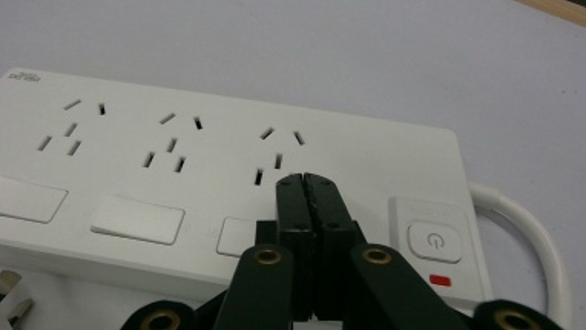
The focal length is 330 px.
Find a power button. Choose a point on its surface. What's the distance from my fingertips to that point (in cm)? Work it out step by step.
Where the fingertips would meet: at (300, 200), depth: about 11.2 cm
Power button: at (433, 238), depth: about 11.4 cm
Ahead = object depth - fingertip depth = 11.4 - 11.2 = 0.2 cm
Right of the fingertips: about 4.6 cm
Down from the fingertips: about 1.3 cm
Distance = sqrt(ahead^2 + right^2 + down^2) = sqrt(0.2^2 + 4.6^2 + 1.3^2) = 4.8 cm
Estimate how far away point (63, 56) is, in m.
0.20
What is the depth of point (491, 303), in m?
0.06
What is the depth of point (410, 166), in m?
0.13
